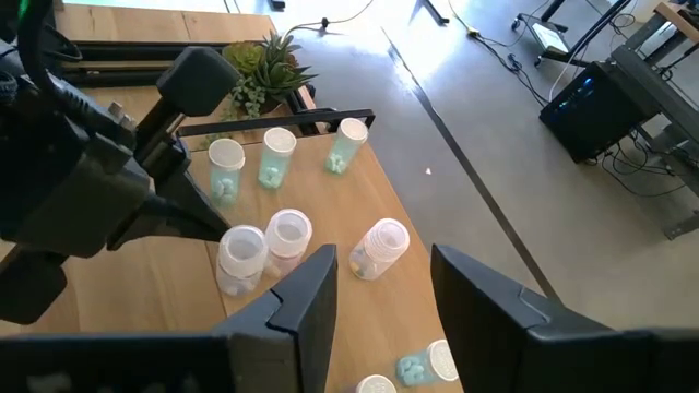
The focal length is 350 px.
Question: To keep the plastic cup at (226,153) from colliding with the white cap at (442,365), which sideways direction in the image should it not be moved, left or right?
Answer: right

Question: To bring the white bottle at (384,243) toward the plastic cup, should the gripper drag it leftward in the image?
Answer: yes

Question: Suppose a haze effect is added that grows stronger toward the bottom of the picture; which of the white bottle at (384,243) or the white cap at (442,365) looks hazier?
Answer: the white cap

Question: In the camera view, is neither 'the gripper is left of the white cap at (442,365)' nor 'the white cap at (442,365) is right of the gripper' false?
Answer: yes

